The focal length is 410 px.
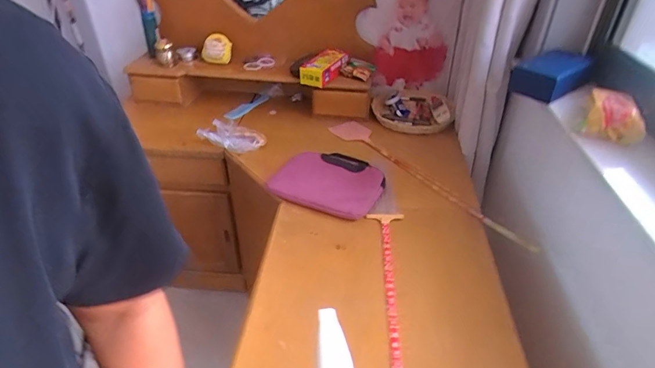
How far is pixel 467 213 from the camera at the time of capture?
102.3 cm

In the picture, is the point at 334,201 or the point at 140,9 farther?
the point at 140,9

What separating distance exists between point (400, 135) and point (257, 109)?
551 millimetres

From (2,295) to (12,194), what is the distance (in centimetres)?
4.7

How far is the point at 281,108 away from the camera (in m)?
1.549

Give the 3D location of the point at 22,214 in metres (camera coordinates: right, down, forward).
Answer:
(-0.146, 0.015, 0.198)

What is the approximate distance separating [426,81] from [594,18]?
0.550 metres

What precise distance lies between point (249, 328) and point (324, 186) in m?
0.421

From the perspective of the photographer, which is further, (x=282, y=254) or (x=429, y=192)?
(x=429, y=192)

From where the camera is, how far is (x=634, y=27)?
101.1 centimetres

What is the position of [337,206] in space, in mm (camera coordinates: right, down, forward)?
(25, 54, 1005)

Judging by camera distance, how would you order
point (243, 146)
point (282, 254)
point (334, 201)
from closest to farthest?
point (282, 254) < point (334, 201) < point (243, 146)

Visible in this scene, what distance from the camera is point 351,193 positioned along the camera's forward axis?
3.366ft

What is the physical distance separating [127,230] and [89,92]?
0.105 m

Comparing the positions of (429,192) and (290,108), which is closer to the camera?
(429,192)

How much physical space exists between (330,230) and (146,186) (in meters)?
0.688

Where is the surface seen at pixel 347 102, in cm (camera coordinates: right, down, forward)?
(6.5, -26.4, 133.6)

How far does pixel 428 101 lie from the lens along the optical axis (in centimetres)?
149.5

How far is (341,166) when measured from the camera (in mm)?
1117

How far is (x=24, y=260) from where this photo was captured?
19.9 centimetres

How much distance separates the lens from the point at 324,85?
1.340 m

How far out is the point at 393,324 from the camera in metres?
0.742

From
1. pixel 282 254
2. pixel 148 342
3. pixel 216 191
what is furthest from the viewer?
pixel 216 191
